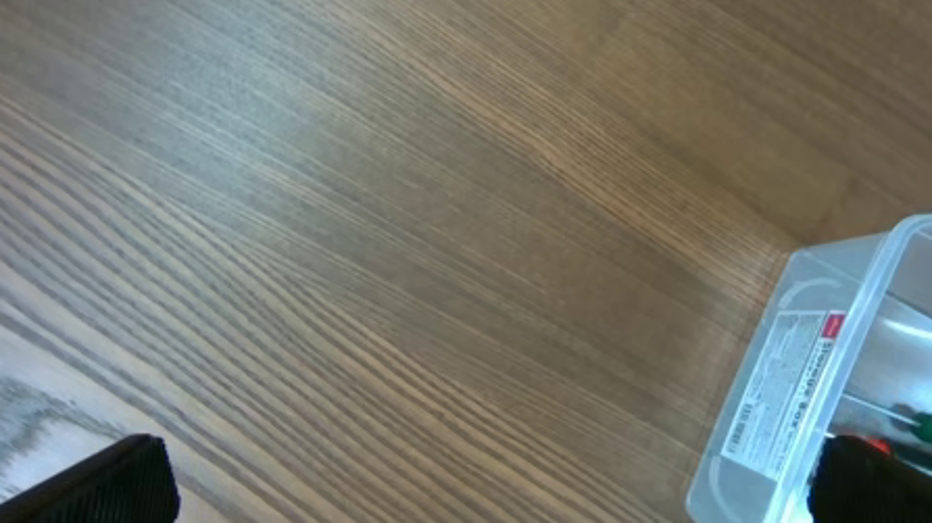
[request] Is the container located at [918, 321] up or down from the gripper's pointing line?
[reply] down
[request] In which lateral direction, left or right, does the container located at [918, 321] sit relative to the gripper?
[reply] right
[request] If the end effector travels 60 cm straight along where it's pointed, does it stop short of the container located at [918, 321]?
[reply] nope
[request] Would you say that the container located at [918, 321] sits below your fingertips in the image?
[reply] nope
